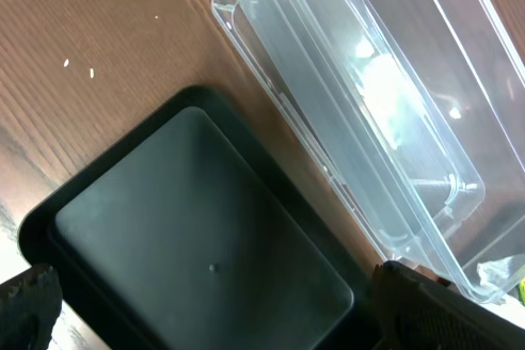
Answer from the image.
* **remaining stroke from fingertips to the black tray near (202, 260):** 162 mm.
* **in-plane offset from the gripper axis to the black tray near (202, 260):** Left: 11 mm, down: 141 mm.
